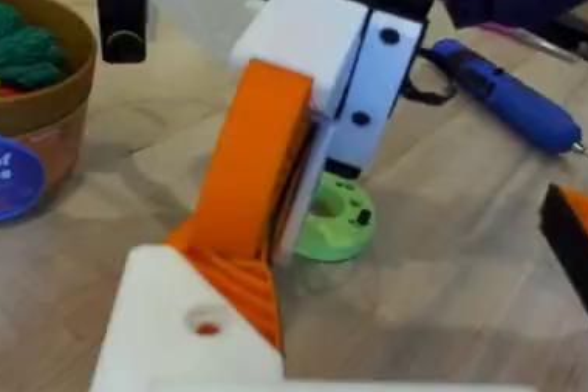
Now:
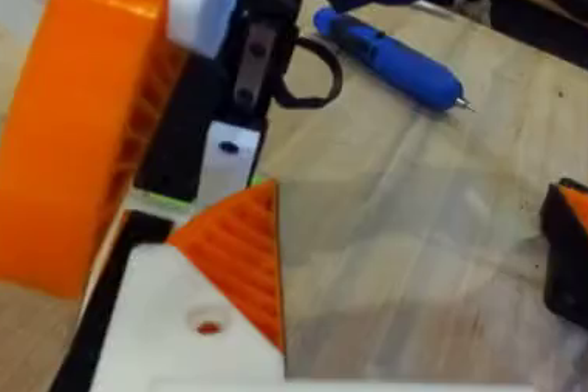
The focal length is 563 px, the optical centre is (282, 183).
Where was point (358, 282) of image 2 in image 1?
[452, 309]
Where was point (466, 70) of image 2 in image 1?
[586, 117]
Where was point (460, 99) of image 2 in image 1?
[577, 145]
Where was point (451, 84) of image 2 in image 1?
[568, 127]
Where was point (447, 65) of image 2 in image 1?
[566, 109]
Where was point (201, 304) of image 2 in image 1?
moved
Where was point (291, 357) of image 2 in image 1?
[380, 369]
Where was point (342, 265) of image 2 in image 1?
[438, 290]
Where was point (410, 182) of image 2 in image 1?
[516, 220]
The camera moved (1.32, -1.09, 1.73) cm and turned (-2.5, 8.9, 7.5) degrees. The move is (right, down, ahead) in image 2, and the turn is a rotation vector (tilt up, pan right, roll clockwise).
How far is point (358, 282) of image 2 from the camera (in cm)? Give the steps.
In image 1: (452, 309)
Lens distortion: small
Corrected for the turn = (452, 309) rotated by (2.5, -8.9, -7.5) degrees = (372, 263)
Disparity in y = 263 - 282 = -19 px
Pixels from centre = 263 - 183 = 80 px
Depth = (focal length × move down - pixels from centre × move ahead) / disparity = (563 × (-1.09) - 80 × 1.73) / (-19) = (-613.67 - 138.4) / (-19) = -752.07 / (-19) = 39.6 cm
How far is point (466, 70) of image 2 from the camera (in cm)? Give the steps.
In image 1: (586, 117)
Lens distortion: small
Corrected for the turn = (586, 117) rotated by (2.5, -8.9, -7.5) degrees = (471, 66)
Disparity in x = 471 - 466 = 5 px, too small to triangulate
Depth ≈ 74.6 cm
